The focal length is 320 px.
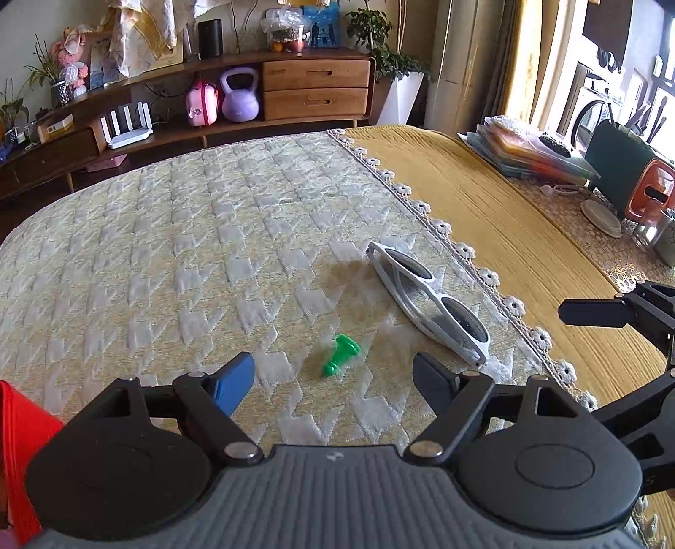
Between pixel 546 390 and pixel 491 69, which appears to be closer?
pixel 546 390

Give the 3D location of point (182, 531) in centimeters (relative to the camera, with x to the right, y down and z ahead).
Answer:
(-2.5, 4.0, 3.5)

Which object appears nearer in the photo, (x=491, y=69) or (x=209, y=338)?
(x=209, y=338)

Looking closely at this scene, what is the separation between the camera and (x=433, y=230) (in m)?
0.288

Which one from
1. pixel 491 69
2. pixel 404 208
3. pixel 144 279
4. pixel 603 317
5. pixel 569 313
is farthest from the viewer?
pixel 491 69

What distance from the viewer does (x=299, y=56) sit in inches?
45.01

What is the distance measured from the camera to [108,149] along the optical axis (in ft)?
3.852

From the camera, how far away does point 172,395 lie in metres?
0.083

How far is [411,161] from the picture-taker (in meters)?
0.388

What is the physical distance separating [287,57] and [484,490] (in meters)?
1.516

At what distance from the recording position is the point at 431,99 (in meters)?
1.489

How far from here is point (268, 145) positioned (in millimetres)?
396

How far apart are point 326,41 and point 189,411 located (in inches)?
71.56

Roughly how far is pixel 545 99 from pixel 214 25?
1706mm

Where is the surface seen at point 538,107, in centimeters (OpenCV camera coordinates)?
(106.5, -90.5, 120.5)

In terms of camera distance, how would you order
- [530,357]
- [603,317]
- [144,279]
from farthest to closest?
[144,279] > [530,357] > [603,317]

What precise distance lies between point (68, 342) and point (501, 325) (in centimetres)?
34.2

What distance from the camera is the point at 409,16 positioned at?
3.830ft

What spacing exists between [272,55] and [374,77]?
49.5 centimetres

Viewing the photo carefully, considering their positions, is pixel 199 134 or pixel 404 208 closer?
pixel 404 208

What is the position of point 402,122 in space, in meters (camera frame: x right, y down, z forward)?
(0.369, -0.858, 1.528)

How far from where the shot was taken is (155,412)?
0.261 feet

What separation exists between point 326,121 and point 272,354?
4.987 ft
